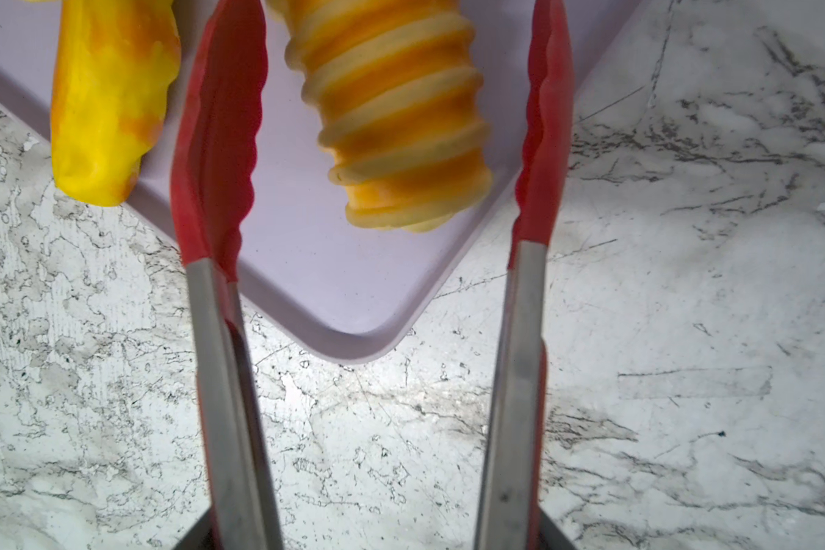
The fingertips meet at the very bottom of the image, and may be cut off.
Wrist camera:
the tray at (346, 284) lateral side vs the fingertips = left
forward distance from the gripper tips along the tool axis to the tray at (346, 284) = 11 cm
